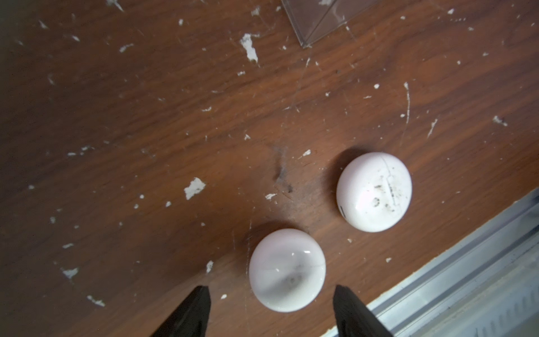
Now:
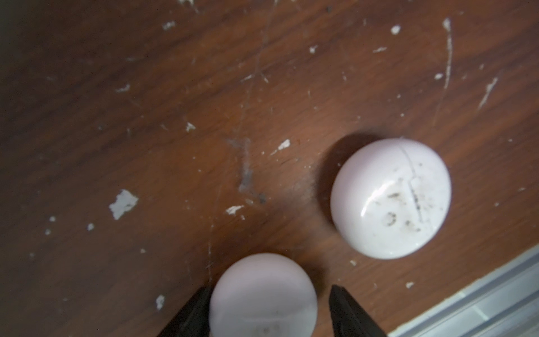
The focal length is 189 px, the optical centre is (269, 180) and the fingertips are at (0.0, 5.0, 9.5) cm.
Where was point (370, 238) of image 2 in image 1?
[363, 215]
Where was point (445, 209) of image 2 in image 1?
[409, 198]
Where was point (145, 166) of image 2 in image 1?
[214, 162]
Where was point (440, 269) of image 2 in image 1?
[409, 248]
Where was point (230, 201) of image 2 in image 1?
[268, 190]
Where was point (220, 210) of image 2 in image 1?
[261, 196]
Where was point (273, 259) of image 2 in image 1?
[295, 233]
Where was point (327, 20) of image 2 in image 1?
[336, 78]
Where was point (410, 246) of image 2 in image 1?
[388, 222]
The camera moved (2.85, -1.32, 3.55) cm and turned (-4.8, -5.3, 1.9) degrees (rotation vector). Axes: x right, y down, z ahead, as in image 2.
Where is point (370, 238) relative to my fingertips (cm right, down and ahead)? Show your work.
In image 1: (363, 215)
Lens distortion: small
With the camera's turn undone = (363, 215) rotated by (4.8, 5.3, -1.9) degrees = (386, 197)
Disparity in y = 197 − 238 = -41 px
Pixels from centre = 197 − 180 = 17 px
Depth = (focal length × move down − pixels from centre × move ahead) / disparity = (189 × (-1.32) − 17 × 3.55) / (-41) = (-249.48 − 60.35) / (-41) = -309.83 / (-41) = 7.6 cm
Right of the camera = (x − centre x) × depth / focal length = (370 − 269) × 7.6 / 189 = 4.1 cm
Down from the camera = (y − centre y) × depth / focal length = (238 − 180) × 7.6 / 189 = 2.3 cm
Offset = (right, down, depth) − fingertips = (4.1, 2.3, 7.6) − (0.0, 5.0, 9.5) = (4.1, -2.7, -1.9) cm
Is that point where the fingertips would close? no
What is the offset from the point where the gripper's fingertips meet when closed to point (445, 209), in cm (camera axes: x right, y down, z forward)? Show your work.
In image 1: (409, 198)
Lens distortion: small
With the camera's turn undone = (409, 198) rotated by (4.8, 5.3, -1.9) degrees = (438, 178)
Disparity in y = 178 − 209 = -31 px
Pixels from centre = 178 − 180 = -2 px
Depth = (focal length × move down − pixels from centre × move ahead) / disparity = (189 × (-1.32) − (-2) × 3.55) / (-31) = (-249.48 − (-7.1)) / (-31) = -242.38 / (-31) = 7.8 cm
Right of the camera = (x − centre x) × depth / focal length = (445 − 269) × 7.8 / 189 = 7.3 cm
Down from the camera = (y − centre y) × depth / focal length = (209 − 180) × 7.8 / 189 = 1.2 cm
Offset = (right, down, depth) − fingertips = (7.3, 1.2, 7.8) − (0.0, 5.0, 9.5) = (7.3, -3.8, -1.7) cm
Is that point where the fingertips would close? no
